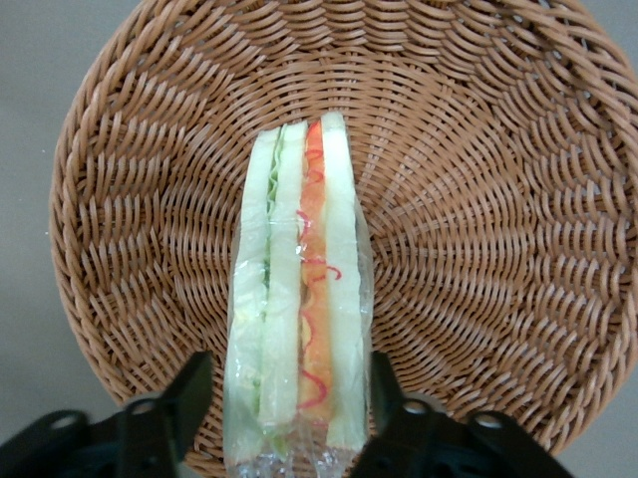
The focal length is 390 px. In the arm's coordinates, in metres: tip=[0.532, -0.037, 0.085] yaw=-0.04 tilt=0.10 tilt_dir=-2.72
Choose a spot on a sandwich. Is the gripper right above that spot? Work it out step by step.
Sandwich: at (295, 298)
Where the gripper would land: (293, 367)
Gap right in the image ≈ 0.005 m
Gap up in the image ≈ 0.037 m
Image right, in the arm's axes = (cos(yaw), sin(yaw)) = (cos(-0.04), sin(-0.04)) = (0.999, -0.040)
Image up, in the arm's axes = (-sin(yaw), cos(yaw)) = (0.040, 0.999)
Move = gap right × image right + gap up × image up = 0.005 × (0.999, -0.040) + 0.037 × (0.040, 0.999) = (0.006, 0.037) m
Goal = tip + move = (0.532, -0.037) + (0.006, 0.037) = (0.538, 0.000) m
Distance to move = √(0.006² + 0.037²) = 0.037 m
Lined up (within 0.02 m)? 0.037 ≥ 0.02, so no
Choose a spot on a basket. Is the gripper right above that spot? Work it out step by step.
Basket: at (498, 199)
Where the gripper would land: (293, 367)
Gap right in the image ≈ 0.104 m
Gap up in the image ≈ 0.065 m
Image right, in the arm's axes = (cos(yaw), sin(yaw)) = (cos(-0.04), sin(-0.04)) = (0.999, -0.040)
Image up, in the arm's axes = (-sin(yaw), cos(yaw)) = (0.040, 0.999)
Move = gap right × image right + gap up × image up = 0.104 × (0.999, -0.040) + 0.065 × (0.040, 0.999) = (0.106, 0.061) m
Goal = tip + move = (0.532, -0.037) + (0.106, 0.061) = (0.638, 0.024) m
Distance to move = √(0.106² + 0.061²) = 0.122 m
Lined up (within 0.02 m)? 0.122 ≥ 0.02, so no
